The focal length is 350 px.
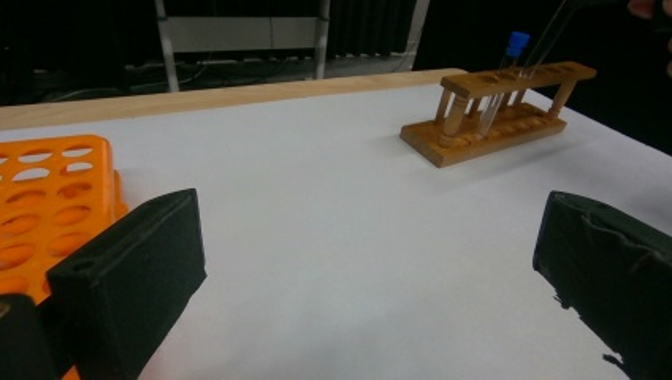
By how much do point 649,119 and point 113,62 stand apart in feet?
5.884

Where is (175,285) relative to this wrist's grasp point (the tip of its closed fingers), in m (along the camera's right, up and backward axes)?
(-0.045, -0.013, 0.038)

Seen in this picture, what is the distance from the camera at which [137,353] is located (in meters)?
0.064

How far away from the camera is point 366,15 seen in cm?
232.6

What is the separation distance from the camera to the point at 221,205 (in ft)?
0.905

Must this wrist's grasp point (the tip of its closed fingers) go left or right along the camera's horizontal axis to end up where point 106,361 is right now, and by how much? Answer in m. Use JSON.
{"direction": "left", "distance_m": 0.049}

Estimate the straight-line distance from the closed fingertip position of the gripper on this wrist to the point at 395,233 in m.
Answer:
0.168

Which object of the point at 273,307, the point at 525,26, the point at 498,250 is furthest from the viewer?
the point at 525,26

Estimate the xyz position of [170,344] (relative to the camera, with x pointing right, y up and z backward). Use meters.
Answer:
(-0.090, -0.083, -0.185)

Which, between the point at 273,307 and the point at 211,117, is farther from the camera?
the point at 211,117

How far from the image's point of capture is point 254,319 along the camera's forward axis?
20.3cm

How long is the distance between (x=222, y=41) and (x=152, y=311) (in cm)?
180.3

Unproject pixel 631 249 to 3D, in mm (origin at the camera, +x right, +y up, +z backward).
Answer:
(53, -11, -62)

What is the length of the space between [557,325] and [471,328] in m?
0.062

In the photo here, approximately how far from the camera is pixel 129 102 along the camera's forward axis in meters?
0.426

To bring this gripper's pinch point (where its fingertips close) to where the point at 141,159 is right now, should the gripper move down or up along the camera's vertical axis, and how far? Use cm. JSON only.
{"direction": "up", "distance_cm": 3.6}

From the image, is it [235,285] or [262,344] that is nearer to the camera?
[262,344]

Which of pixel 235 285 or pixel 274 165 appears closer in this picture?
pixel 235 285

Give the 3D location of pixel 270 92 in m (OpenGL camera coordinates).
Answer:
(-0.095, 0.142, -0.497)

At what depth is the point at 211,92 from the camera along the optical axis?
18.62 inches

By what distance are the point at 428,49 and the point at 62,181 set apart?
156.3cm

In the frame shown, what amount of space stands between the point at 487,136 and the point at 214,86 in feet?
5.762

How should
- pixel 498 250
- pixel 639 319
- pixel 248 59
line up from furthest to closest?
1. pixel 248 59
2. pixel 498 250
3. pixel 639 319

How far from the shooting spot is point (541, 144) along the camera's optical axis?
0.430 metres

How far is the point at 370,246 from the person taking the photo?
26.1cm

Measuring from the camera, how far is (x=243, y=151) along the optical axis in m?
0.339

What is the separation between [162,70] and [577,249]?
2.261 m
